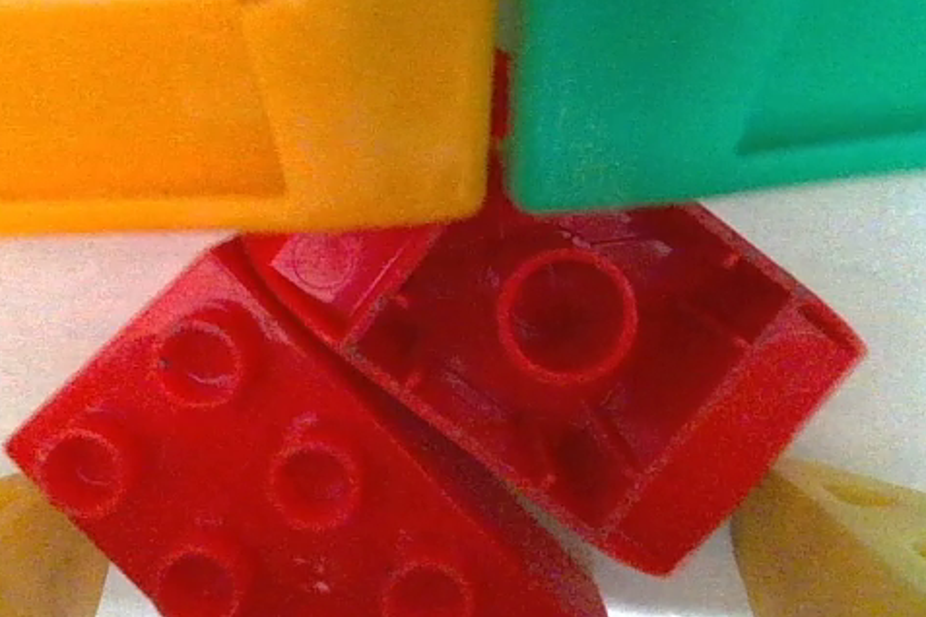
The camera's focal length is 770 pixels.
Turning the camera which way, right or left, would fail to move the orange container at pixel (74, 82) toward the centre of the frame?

Right

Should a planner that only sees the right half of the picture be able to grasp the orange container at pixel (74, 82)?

No

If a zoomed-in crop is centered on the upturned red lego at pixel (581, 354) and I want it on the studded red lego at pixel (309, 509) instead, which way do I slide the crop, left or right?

Left

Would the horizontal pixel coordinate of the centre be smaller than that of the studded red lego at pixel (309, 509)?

No

